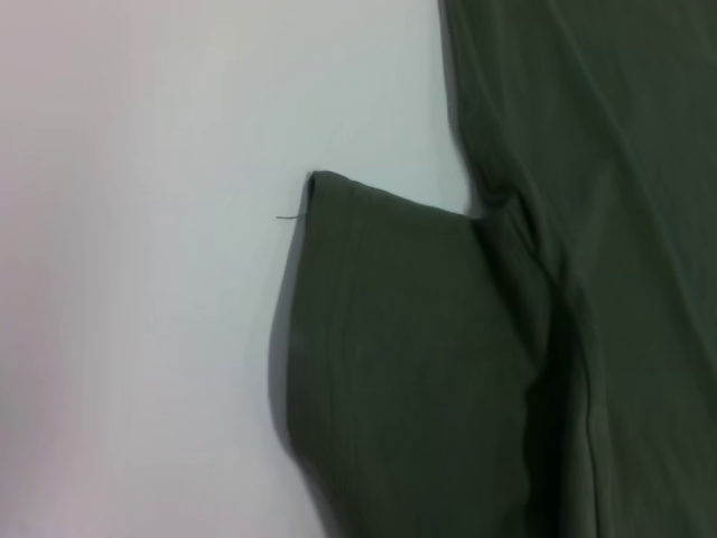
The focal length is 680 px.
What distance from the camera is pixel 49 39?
20.0 cm

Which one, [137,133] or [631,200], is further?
[631,200]

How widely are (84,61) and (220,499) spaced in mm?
131

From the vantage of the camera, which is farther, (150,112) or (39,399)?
(150,112)

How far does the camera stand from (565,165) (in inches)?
12.16

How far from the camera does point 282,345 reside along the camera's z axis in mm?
205

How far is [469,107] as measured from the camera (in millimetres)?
287

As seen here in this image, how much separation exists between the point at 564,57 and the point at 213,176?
8.30 inches

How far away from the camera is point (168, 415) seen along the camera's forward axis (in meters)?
0.18

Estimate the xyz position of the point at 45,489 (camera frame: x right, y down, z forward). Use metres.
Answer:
(-0.071, 0.050, 0.160)

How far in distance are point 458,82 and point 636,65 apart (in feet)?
0.46

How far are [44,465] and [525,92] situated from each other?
0.820 ft

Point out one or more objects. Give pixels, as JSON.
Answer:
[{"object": "sleeve", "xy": [415, 359]}]

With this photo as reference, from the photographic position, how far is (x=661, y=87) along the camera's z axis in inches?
14.96

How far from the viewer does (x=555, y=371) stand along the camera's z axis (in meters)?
0.26

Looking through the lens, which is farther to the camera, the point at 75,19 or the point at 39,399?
the point at 75,19

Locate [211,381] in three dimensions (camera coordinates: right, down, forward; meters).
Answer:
(-0.039, 0.030, 0.189)

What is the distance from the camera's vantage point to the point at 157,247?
7.52 inches
